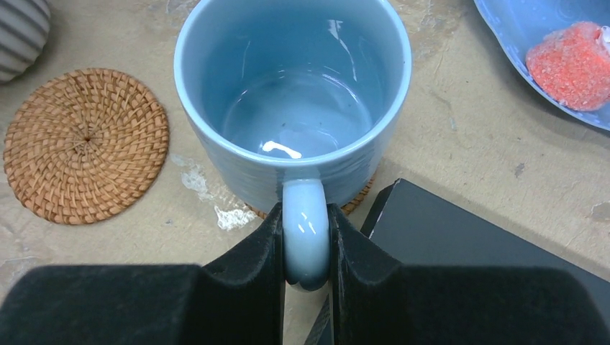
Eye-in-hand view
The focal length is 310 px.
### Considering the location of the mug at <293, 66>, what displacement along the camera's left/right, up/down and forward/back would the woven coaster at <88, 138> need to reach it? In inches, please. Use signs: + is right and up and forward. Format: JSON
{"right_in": 5.5, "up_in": 1.4, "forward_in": -1.2}

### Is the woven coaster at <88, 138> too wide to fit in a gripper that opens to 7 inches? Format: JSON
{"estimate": false}

